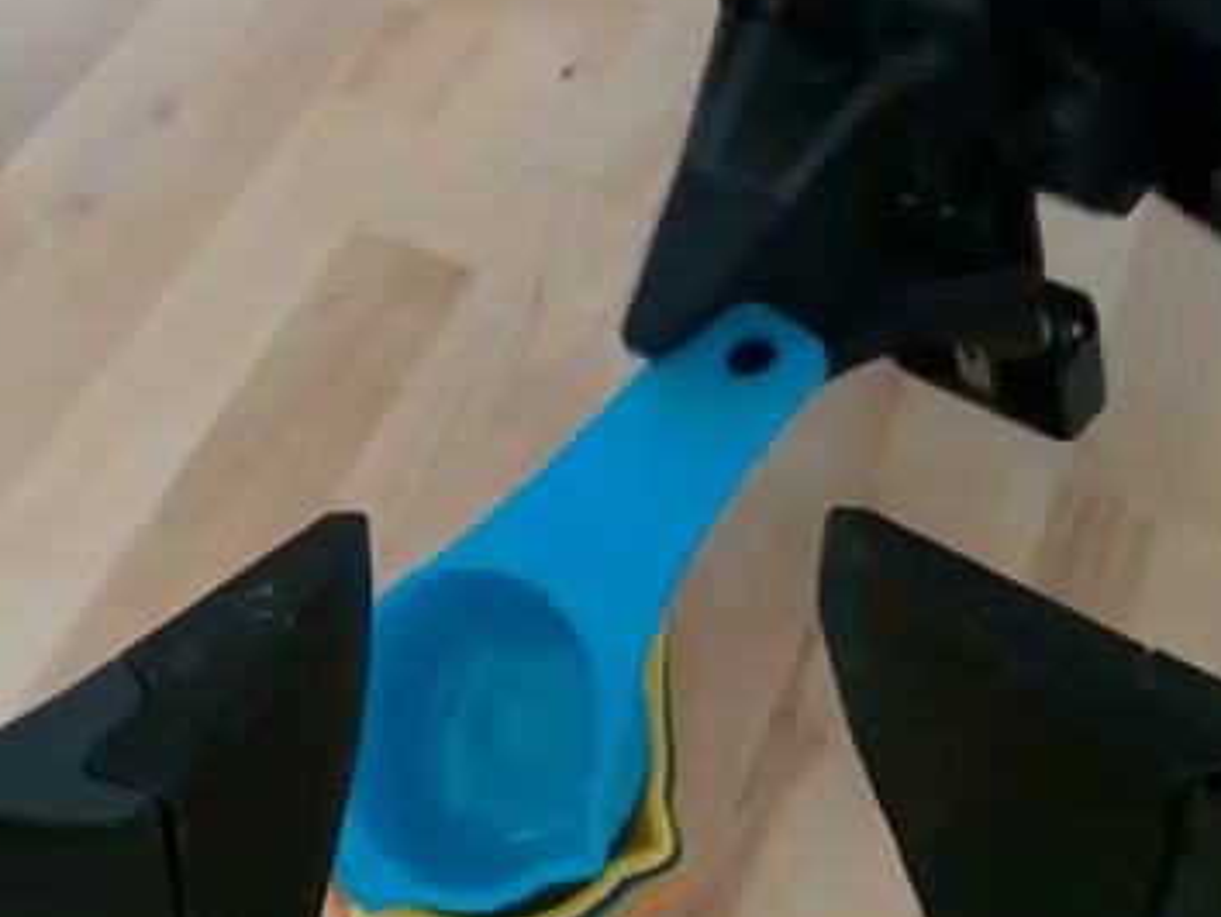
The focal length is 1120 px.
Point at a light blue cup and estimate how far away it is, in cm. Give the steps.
Position in the image: (467, 856)
Opposite edges: (417, 905), (659, 364)
Span in the image = √((659 - 417)² + (905 - 364)²) = 593 px
Actual span ≈ 11.2 cm
Depth = focal length × actual span / span in the image = 1120 × 11.2 / 593 = 21.2 cm
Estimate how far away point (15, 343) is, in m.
0.376
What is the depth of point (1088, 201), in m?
0.219
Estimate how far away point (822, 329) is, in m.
0.220
